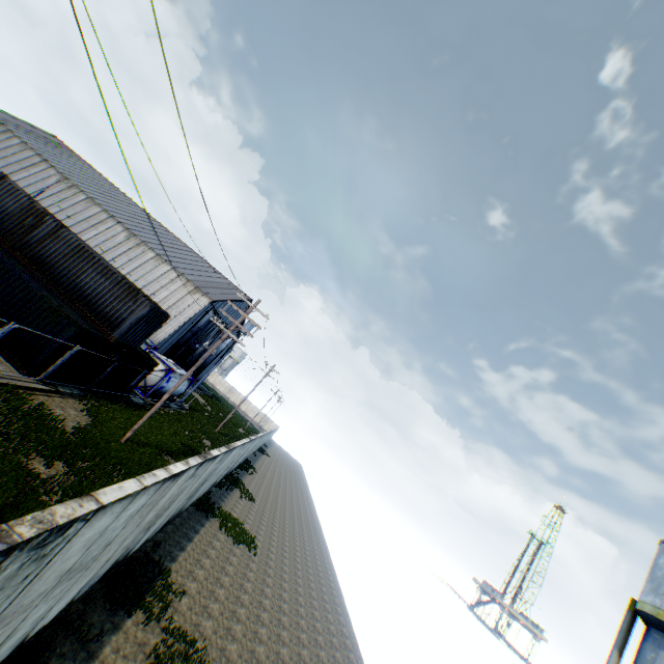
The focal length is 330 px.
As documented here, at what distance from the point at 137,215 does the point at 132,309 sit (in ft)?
146

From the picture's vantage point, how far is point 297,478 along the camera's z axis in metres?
55.9

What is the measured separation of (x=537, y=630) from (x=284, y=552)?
94878mm

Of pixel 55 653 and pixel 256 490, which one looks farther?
pixel 256 490

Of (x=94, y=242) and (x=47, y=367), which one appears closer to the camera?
(x=47, y=367)

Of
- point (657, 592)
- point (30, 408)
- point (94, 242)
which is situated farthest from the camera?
point (94, 242)

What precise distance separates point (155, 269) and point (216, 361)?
83.8 ft

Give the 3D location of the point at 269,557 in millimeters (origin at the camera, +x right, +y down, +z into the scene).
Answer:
(-3368, 12107, 17812)

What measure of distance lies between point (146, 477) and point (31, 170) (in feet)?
200

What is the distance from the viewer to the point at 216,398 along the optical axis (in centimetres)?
6712

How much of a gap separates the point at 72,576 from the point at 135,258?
47.1m

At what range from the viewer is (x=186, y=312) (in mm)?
43125

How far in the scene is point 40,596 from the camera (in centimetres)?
442

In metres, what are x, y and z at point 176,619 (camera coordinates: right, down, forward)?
(-4.16, 7.72, 8.91)

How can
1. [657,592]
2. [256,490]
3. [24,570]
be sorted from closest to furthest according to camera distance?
[24,570]
[657,592]
[256,490]

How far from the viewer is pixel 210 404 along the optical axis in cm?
5306

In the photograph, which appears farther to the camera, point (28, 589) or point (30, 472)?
point (30, 472)

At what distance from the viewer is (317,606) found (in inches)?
671

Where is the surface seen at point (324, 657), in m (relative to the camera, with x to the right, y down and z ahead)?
(-0.31, 12.97, 13.24)

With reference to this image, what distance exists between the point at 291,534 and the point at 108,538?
73.3 ft

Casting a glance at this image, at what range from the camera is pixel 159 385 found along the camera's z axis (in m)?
27.2

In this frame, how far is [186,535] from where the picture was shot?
44.0 ft

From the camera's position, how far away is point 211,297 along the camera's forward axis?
45.3 metres
